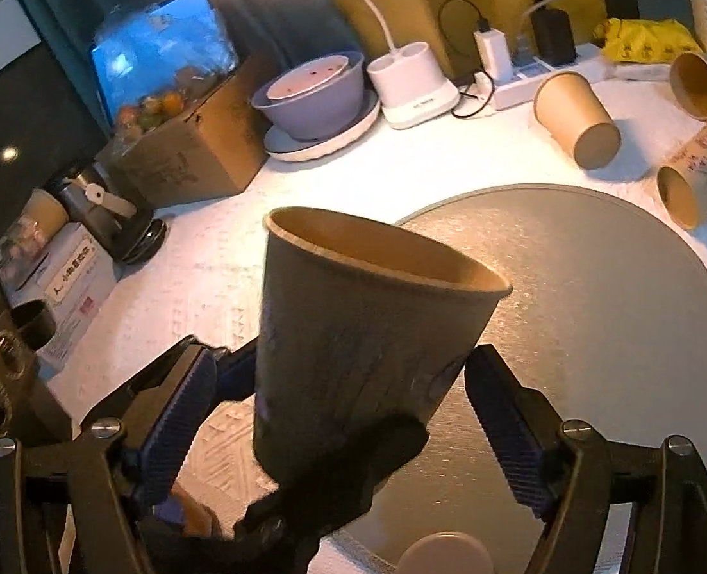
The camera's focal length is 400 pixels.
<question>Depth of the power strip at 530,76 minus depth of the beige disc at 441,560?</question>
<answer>23.3 cm</answer>
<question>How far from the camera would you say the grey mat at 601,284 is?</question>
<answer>23.4 cm</answer>
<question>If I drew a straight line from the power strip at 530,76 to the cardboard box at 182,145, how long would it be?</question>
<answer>45.8 cm</answer>
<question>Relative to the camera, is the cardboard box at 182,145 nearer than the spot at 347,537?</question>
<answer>no</answer>
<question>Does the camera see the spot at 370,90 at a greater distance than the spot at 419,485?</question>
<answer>yes</answer>
